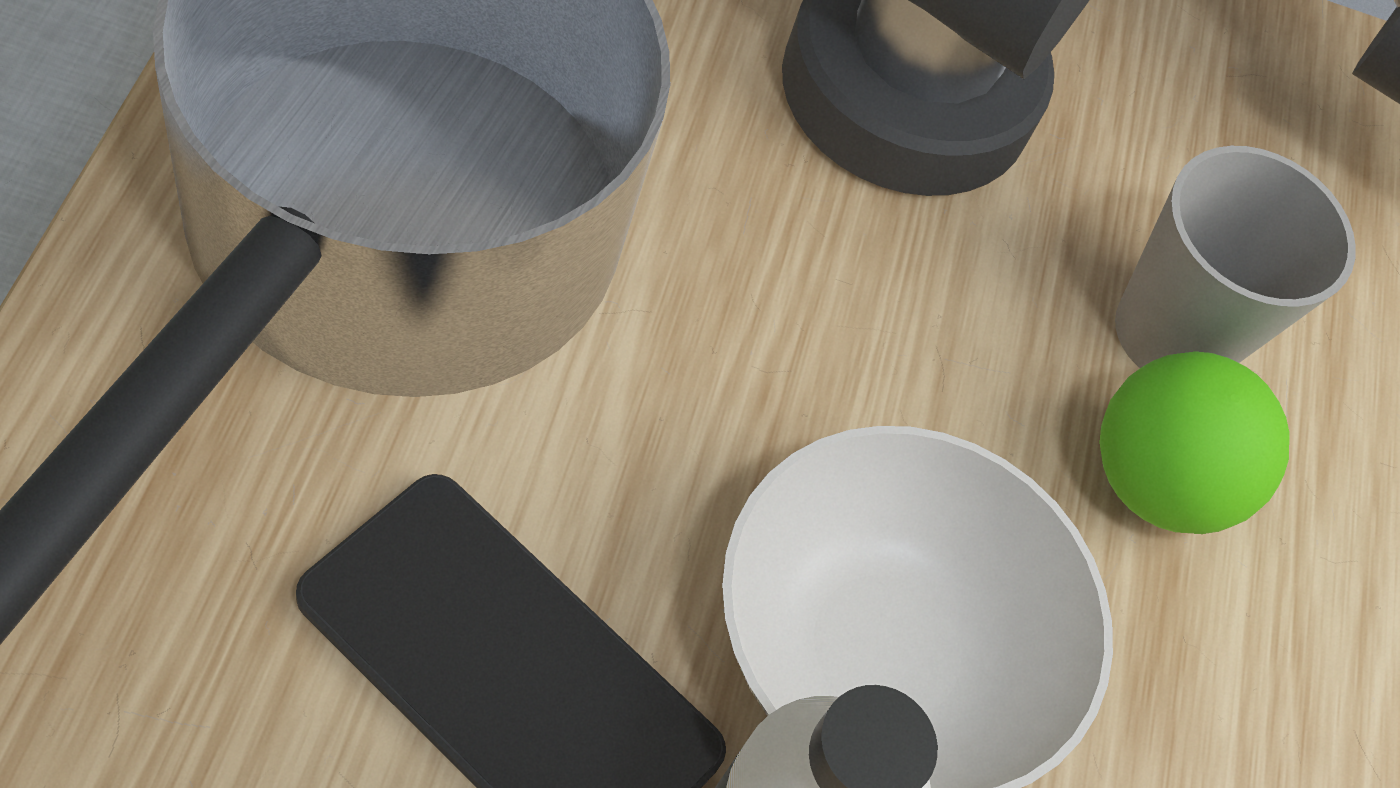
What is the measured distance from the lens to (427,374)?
1.935 ft

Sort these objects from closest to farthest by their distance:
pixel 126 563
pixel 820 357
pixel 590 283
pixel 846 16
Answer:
pixel 126 563, pixel 590 283, pixel 820 357, pixel 846 16

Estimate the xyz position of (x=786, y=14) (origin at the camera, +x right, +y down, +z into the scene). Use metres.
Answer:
(0.037, -0.164, 0.729)

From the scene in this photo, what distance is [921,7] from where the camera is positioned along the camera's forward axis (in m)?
0.63

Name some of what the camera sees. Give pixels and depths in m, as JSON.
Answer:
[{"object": "cup", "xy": [1245, 241], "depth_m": 0.664}, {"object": "ball", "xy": [1194, 443], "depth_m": 0.585}]

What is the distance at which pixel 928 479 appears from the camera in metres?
0.60

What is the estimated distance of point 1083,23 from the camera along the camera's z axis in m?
0.76

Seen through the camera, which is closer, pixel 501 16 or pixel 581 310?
pixel 581 310

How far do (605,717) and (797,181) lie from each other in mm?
245

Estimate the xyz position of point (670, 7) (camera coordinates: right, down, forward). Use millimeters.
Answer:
(-13, -165, 719)

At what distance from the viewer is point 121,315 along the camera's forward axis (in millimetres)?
597

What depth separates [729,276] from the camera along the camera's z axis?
65.5cm

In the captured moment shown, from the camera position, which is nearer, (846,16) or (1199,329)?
(1199,329)

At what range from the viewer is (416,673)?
1.786 feet

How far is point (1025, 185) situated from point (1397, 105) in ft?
0.66

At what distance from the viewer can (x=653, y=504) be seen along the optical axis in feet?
1.97

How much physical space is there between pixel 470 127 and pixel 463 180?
1.03 inches

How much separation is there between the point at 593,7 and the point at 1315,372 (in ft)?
1.07
